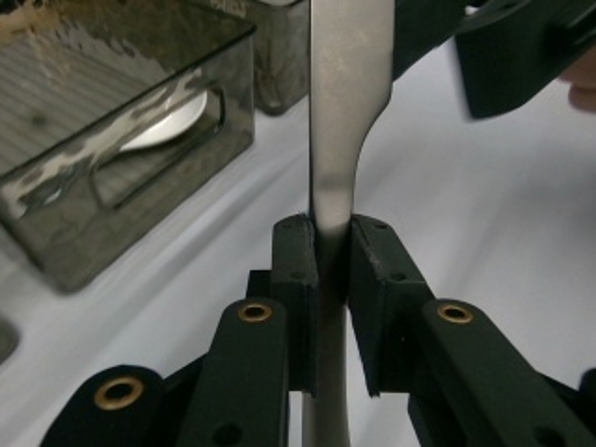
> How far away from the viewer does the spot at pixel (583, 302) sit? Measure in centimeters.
about 20.9 cm
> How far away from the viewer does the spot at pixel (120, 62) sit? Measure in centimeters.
about 31.3 cm
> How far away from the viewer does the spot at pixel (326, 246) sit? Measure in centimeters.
about 9.8 cm
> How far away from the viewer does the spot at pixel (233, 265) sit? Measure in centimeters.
about 20.9 cm
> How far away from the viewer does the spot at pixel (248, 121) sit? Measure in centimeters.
about 25.1 cm
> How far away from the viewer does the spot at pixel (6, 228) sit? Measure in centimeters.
about 15.2 cm
